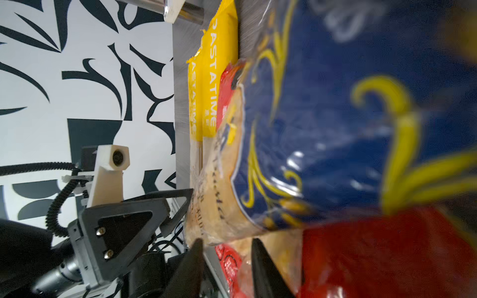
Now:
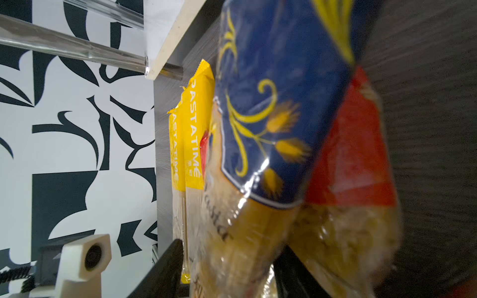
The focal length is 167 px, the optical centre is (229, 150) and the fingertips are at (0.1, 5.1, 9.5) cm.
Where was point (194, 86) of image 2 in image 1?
[215, 27]
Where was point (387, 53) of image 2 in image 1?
out of view
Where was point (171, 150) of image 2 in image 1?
[189, 102]
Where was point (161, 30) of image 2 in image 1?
out of view
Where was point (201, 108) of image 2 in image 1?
[221, 52]
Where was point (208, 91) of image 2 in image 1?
[230, 32]
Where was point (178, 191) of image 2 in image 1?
[196, 142]
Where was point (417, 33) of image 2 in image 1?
out of view
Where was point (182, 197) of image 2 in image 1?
[199, 148]
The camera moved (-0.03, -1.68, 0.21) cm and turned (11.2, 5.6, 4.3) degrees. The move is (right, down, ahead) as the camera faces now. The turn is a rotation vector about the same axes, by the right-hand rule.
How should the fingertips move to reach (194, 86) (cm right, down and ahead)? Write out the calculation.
Same point in image 1: (215, 27)
Lens distortion: small, but non-square pixels can throw off triangulation
Estimated depth: about 22.2 cm
Right of the camera: about -4.7 cm
Down from the camera: about -7.9 cm
Offset = (right, down, depth) - fingertips = (-4.7, -7.9, 22.2) - (0.1, 5.1, 9.5) = (-4.8, -13.0, 12.7) cm
Would closing now pinch that exact spot? no
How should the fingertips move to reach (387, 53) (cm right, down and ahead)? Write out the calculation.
Same point in image 1: out of view, so can't triangulate
Estimated depth: about 8.7 cm
Right of the camera: about 8.3 cm
Down from the camera: about -4.7 cm
Offset = (right, down, depth) - fingertips = (8.3, -4.7, 8.7) - (0.1, 5.1, 9.5) = (8.2, -9.8, -0.8) cm
Would closing now pinch that exact spot? no
